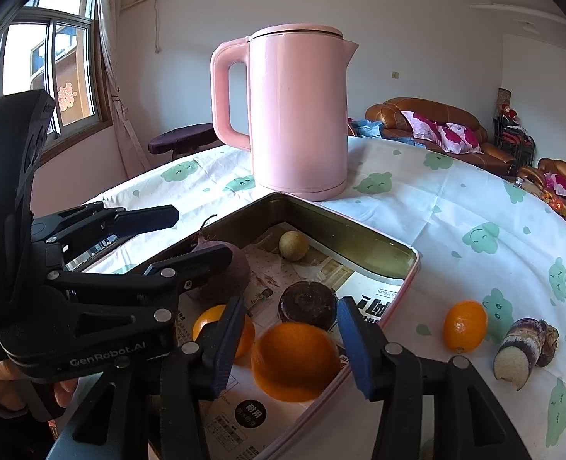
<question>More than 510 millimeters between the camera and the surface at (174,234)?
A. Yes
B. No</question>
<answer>B.</answer>
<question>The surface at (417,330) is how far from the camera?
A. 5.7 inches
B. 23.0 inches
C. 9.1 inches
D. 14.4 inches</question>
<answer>A.</answer>
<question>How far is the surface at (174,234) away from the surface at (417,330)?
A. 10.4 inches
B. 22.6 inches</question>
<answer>A.</answer>
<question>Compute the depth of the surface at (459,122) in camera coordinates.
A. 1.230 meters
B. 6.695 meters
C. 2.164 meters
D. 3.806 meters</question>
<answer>C.</answer>
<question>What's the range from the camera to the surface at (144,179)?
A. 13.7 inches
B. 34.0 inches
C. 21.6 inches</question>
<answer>A.</answer>
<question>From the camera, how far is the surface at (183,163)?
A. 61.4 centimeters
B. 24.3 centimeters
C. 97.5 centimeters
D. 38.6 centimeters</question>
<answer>D.</answer>
